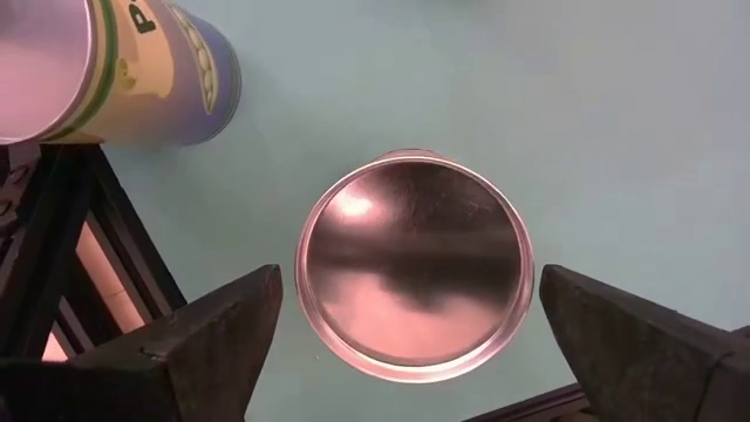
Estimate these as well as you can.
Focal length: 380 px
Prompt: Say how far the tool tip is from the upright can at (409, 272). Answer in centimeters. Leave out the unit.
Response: 0.4

